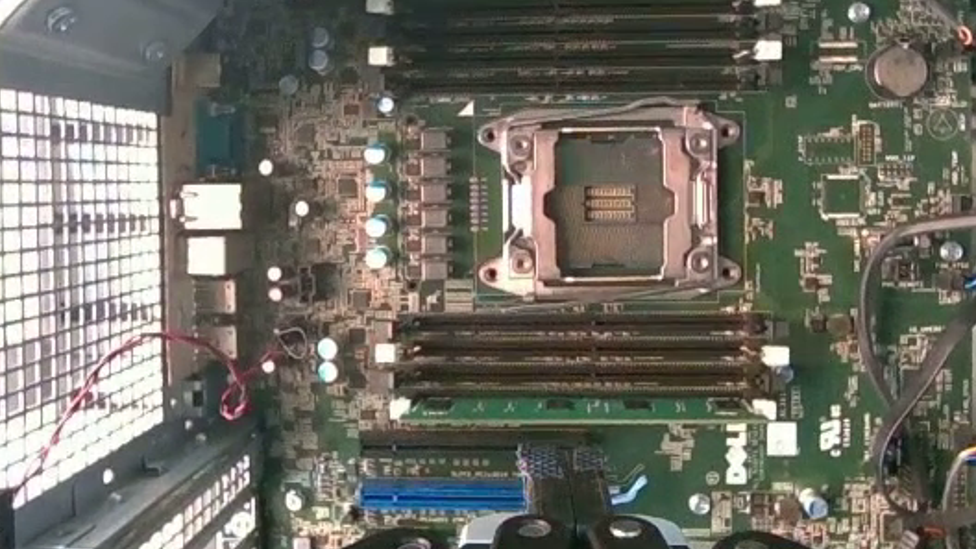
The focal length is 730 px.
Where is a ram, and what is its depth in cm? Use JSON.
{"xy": [579, 407], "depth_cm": 27.9}
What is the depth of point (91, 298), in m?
0.22
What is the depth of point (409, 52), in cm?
29.1
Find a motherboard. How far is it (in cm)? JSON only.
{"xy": [829, 294], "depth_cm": 28.7}
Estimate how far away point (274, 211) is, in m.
0.30
